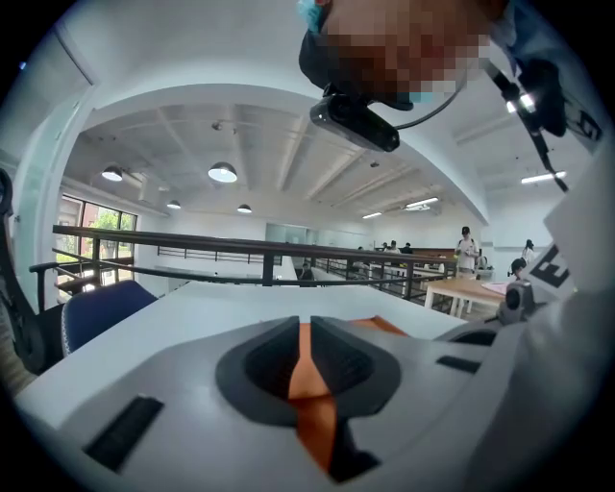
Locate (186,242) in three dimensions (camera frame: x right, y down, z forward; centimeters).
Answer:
(-64.4, -1.8, 64.7)

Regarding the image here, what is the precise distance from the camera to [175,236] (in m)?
0.634

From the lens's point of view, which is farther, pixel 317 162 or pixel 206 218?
pixel 206 218

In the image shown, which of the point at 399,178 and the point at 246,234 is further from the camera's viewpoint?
the point at 246,234

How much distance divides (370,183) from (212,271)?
7333 mm

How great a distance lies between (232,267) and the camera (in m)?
6.099

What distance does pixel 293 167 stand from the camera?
450.3 centimetres

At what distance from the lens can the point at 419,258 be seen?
1.212 m

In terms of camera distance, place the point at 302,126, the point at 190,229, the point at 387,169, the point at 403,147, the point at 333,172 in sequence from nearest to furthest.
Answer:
the point at 403,147 → the point at 302,126 → the point at 387,169 → the point at 333,172 → the point at 190,229

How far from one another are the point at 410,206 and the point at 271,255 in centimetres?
576.8

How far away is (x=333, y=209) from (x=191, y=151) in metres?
6.268

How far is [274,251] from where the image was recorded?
80.0 cm

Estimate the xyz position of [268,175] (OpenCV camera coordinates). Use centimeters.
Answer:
(-145.0, -267.8, 507.1)

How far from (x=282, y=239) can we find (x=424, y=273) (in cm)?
582.9

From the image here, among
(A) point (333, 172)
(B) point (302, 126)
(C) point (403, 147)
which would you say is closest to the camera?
(C) point (403, 147)

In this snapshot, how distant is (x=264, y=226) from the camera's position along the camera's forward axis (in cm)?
655.6

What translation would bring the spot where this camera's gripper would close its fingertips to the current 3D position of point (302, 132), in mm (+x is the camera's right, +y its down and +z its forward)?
(-114, -2649, 2686)

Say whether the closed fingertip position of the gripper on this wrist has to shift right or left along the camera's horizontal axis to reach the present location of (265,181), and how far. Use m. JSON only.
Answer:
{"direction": "left", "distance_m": 1.685}

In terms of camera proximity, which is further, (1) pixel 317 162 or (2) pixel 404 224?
(2) pixel 404 224

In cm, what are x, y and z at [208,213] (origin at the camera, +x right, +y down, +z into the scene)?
(-442.3, -144.0, 567.5)

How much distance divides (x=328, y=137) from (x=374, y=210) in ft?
14.134

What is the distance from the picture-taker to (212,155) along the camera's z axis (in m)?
3.489

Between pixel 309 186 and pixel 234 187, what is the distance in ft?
11.014

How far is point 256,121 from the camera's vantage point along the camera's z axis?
2.517 meters

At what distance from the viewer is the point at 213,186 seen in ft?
18.139

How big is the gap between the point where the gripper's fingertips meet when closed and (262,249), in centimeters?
70.3

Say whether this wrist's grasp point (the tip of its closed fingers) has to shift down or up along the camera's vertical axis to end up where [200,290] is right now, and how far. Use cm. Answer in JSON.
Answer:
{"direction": "down", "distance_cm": 13.1}
